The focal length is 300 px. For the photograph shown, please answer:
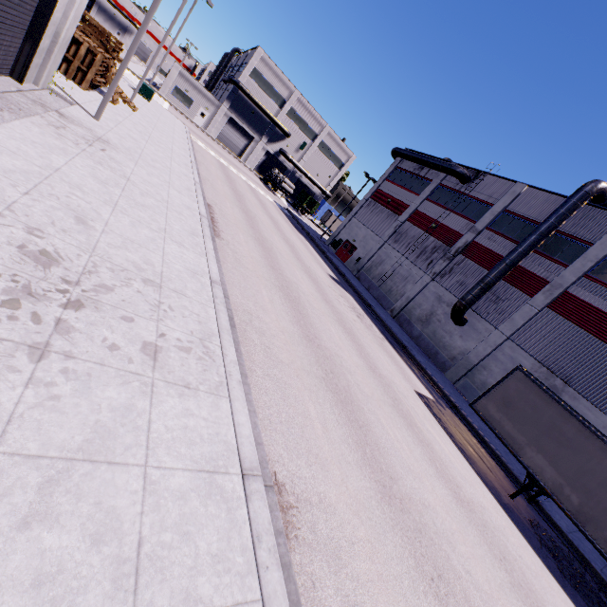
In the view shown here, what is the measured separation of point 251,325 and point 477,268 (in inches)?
893

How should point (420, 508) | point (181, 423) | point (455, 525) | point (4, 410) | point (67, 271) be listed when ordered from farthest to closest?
point (455, 525), point (420, 508), point (67, 271), point (181, 423), point (4, 410)

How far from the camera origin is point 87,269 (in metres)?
4.98

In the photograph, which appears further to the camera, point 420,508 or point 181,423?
point 420,508

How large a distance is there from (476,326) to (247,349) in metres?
21.1

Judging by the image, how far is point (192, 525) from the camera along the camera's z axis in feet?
10.2

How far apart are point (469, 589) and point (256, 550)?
5.20 m

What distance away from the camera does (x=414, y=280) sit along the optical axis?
28.3 meters

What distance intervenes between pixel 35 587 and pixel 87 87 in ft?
62.9

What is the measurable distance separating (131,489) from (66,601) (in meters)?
0.87

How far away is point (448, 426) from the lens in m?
13.6

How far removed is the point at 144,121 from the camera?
18.7m

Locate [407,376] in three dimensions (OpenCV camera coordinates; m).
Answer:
(5.36, 3.75, 15.67)

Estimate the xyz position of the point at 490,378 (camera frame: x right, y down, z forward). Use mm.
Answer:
(12681, 5105, 20547)

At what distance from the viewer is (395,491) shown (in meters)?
6.64

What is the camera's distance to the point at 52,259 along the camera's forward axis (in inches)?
182

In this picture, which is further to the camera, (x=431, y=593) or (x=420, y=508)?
(x=420, y=508)

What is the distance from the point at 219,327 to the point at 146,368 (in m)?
2.16

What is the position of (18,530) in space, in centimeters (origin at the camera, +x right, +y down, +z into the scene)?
(-213, 170, 227)

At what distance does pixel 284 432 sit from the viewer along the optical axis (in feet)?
18.4

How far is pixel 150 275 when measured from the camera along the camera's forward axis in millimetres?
6105

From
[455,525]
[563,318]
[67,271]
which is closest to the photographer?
[67,271]

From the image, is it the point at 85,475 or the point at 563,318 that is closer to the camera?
the point at 85,475
